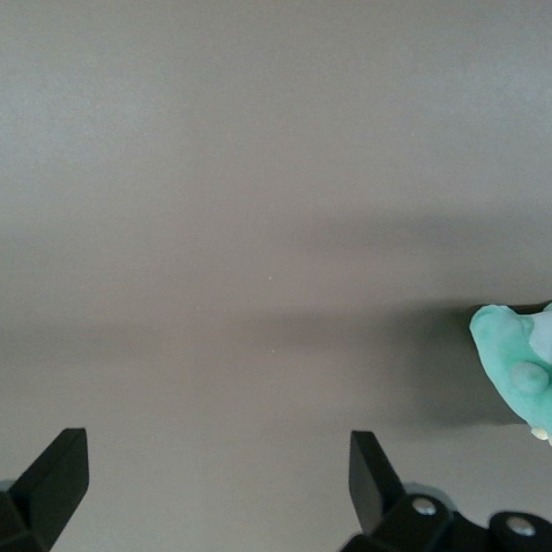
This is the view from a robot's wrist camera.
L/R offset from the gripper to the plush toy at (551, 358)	right by 0.222 meters
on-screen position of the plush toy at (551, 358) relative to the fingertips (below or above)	above
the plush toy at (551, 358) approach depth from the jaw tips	0.144 meters
